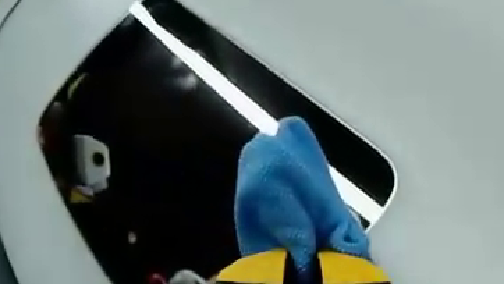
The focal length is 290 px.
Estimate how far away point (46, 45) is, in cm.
22.1
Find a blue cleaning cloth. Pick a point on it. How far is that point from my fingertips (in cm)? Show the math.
Where the fingertips would meet: pixel (312, 240), depth: about 12.8 cm
Blue cleaning cloth: pixel (291, 208), depth: about 11.6 cm
Ahead = object depth - fingertip depth = 11.6 - 12.8 = -1.2 cm
Right of the fingertips: about -1.0 cm
Down from the fingertips: about -2.0 cm
Distance = sqrt(ahead^2 + right^2 + down^2) = sqrt((-1.2)^2 + (-1.0)^2 + (-2.0)^2) = 2.5 cm
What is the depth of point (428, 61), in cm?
16.0
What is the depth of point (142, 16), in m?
0.199
